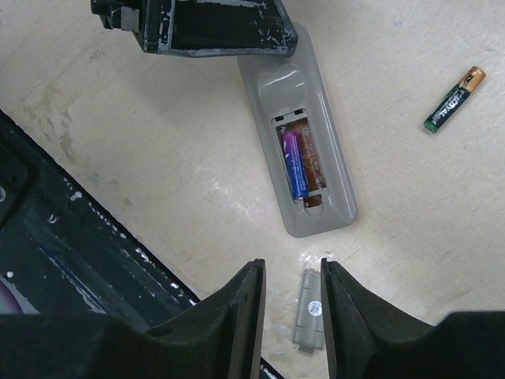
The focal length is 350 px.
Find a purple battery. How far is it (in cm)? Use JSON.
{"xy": [290, 137], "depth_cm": 21.9}
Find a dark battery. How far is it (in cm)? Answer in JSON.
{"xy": [467, 85], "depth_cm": 20.4}
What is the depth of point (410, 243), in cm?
22.9
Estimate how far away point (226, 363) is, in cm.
7.2
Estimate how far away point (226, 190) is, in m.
0.26
